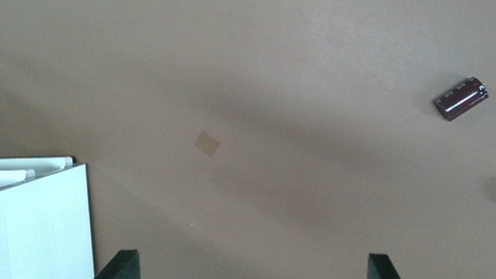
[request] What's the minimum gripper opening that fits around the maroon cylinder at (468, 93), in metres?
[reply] 0.030 metres.
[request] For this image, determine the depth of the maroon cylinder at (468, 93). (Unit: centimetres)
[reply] 44.0 centimetres.
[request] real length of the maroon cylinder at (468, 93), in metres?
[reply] 0.055 metres.
